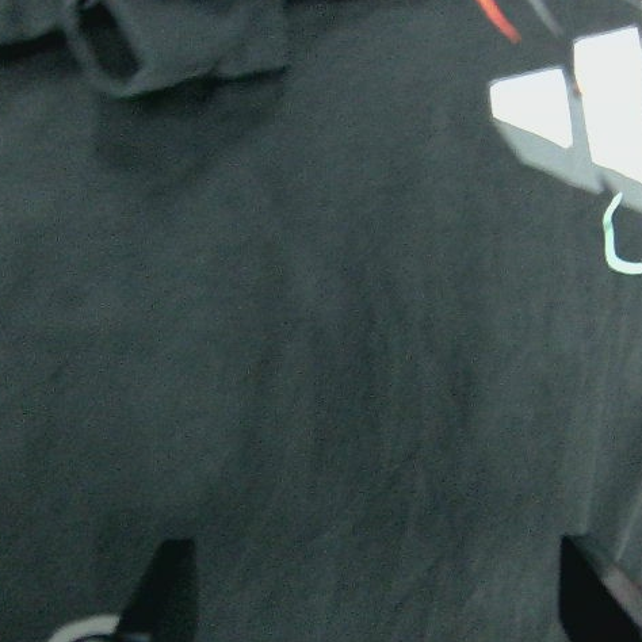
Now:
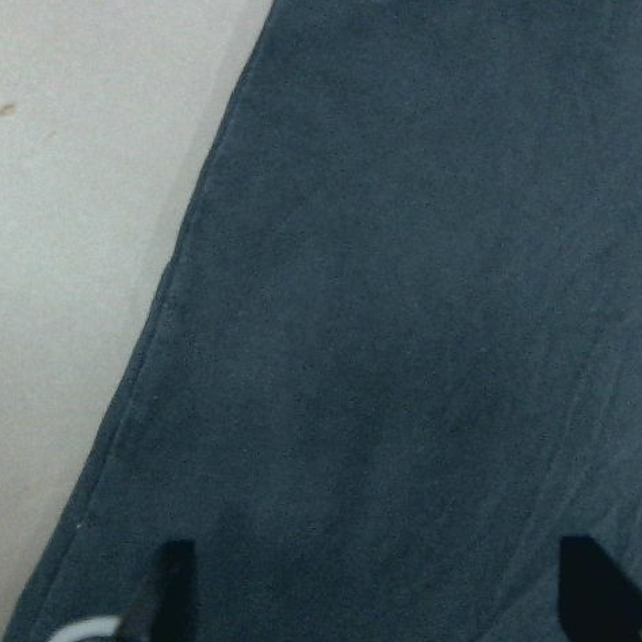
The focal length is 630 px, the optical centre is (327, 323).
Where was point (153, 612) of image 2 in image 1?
on the gripper
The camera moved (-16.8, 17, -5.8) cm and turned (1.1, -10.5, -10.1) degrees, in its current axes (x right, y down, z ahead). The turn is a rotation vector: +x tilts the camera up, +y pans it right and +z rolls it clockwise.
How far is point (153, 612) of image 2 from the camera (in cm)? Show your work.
Match in image 1: it moves with the camera, so can't triangulate
Depth by eye ~ 11.1 cm
